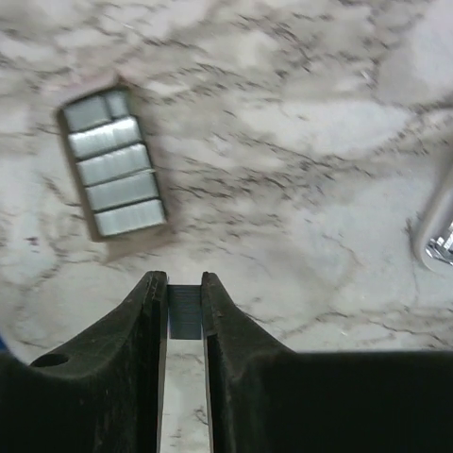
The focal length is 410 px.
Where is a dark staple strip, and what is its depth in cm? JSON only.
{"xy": [184, 314], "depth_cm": 14.6}
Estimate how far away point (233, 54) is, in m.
0.189
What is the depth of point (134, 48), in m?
0.195
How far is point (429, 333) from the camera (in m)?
0.204
